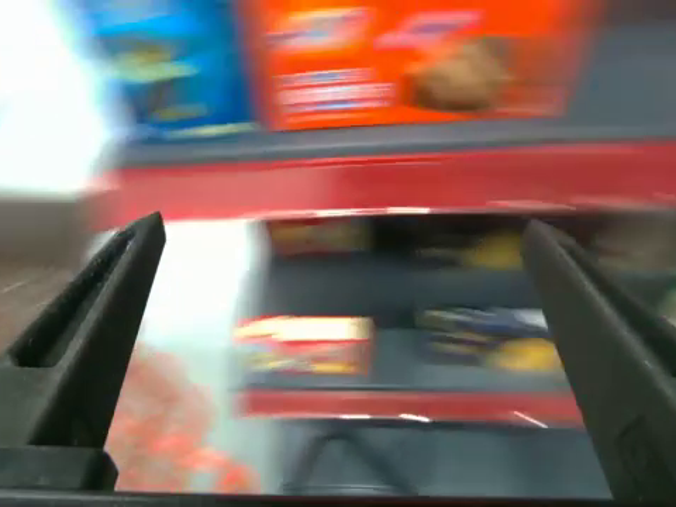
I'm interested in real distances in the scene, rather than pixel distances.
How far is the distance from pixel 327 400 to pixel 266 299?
0.19m

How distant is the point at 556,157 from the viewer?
0.989 feet

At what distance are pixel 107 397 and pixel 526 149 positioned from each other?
0.28m

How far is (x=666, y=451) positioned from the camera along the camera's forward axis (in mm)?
79

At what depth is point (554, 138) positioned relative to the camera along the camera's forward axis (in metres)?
0.31

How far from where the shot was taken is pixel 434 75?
0.29 metres

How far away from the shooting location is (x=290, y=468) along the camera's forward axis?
101.8 cm

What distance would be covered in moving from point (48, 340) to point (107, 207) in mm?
282

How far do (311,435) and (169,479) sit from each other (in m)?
0.34

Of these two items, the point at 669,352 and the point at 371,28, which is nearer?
the point at 669,352

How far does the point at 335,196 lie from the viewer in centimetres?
32.1

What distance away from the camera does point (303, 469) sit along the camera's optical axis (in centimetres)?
101.5

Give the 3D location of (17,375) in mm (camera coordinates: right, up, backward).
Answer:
(-54, -21, -76)

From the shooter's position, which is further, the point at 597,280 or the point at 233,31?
the point at 233,31

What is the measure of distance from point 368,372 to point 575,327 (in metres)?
0.59

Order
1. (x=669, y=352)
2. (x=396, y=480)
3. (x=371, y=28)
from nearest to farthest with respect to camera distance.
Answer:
1. (x=669, y=352)
2. (x=371, y=28)
3. (x=396, y=480)

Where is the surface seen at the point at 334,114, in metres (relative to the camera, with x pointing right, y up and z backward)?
(-0.002, 0.091, -0.315)

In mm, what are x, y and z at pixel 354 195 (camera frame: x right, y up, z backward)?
(11, 39, -319)

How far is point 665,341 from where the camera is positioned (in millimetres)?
89

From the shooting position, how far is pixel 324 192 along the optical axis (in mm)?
321

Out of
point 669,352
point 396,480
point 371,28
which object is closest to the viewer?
point 669,352

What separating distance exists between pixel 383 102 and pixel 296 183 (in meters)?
0.08

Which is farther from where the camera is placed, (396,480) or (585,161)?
(396,480)
